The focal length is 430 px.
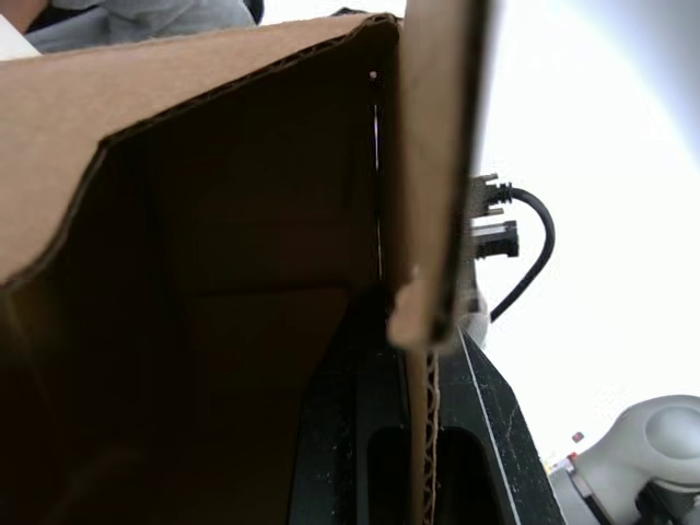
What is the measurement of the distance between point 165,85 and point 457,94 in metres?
0.033

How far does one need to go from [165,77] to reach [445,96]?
0.032m

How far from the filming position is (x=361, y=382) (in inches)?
2.57

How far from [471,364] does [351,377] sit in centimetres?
1.9

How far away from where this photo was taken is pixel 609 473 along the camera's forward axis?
0.285 metres

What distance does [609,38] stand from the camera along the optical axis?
2.686ft

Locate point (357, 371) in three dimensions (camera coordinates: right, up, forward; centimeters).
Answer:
(0.1, -1.7, 6.7)

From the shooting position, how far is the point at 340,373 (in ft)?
0.220

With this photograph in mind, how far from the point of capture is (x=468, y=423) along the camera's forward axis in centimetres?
6.2

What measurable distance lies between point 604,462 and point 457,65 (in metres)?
0.336

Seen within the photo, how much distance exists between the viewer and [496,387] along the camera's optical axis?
0.064m

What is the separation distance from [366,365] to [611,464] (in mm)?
305

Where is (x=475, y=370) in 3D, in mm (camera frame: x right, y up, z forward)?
(19, -17, 67)

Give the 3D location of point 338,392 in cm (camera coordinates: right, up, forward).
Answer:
(-0.2, -2.0, 6.5)

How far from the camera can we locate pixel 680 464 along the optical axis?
267mm

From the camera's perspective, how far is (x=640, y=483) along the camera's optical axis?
0.276 meters

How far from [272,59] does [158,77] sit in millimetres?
14

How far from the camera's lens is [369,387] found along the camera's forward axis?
6.5cm
